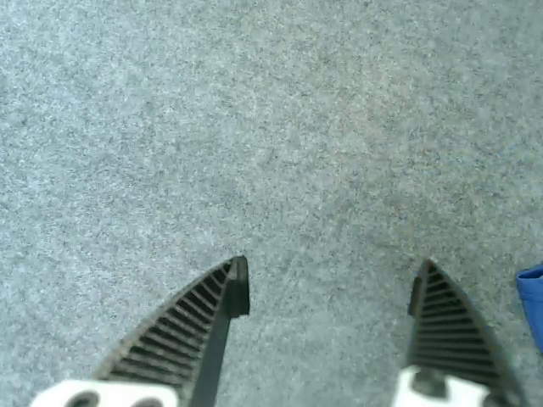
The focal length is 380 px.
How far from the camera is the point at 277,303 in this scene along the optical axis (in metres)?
0.295

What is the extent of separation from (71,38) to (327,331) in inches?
12.74

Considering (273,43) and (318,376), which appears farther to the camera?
(273,43)

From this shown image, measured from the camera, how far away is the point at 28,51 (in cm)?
32.7

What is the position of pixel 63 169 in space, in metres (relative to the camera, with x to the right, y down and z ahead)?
(-0.167, -0.028, 0.310)

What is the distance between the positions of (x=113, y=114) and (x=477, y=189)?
0.306 meters

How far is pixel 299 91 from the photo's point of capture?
326 mm

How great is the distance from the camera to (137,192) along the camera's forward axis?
0.308 metres

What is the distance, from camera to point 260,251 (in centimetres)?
30.2

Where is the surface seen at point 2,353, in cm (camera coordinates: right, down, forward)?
(-20.0, 11.1, 28.3)

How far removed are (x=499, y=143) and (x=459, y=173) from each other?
44 mm

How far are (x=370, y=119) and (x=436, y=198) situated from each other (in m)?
0.085

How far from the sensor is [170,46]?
0.330 meters

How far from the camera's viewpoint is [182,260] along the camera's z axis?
0.299 m

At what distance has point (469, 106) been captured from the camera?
326mm

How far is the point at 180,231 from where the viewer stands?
303 millimetres

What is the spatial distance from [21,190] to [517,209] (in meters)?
0.399

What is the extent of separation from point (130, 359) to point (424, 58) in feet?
1.103

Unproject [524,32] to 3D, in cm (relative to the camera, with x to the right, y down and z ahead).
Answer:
(22.5, -15.2, 33.8)
